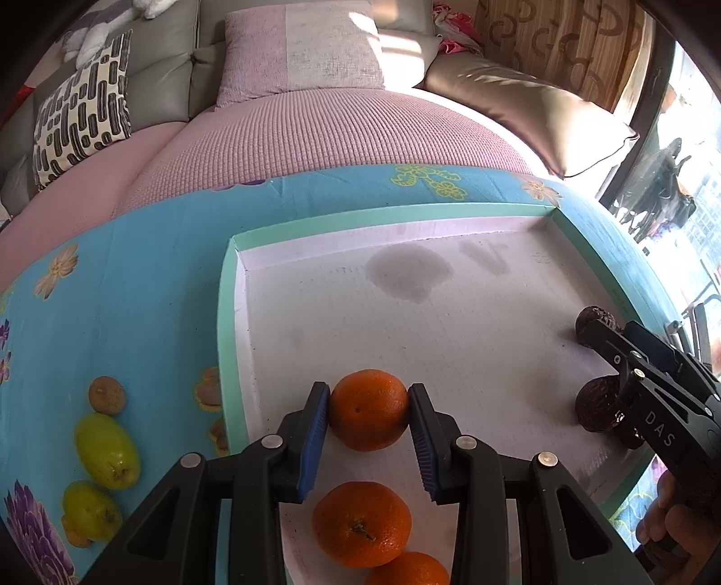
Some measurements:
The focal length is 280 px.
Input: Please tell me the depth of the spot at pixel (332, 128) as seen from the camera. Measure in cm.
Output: 30.9 centimeters
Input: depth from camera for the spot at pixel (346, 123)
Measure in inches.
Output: 12.6 inches
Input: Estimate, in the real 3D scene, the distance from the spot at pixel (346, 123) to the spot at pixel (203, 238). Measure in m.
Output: 0.269 meters
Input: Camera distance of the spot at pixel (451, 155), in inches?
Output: 12.6 inches
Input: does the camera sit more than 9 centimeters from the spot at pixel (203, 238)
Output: yes
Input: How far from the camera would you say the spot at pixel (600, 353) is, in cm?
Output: 14.4 centimeters
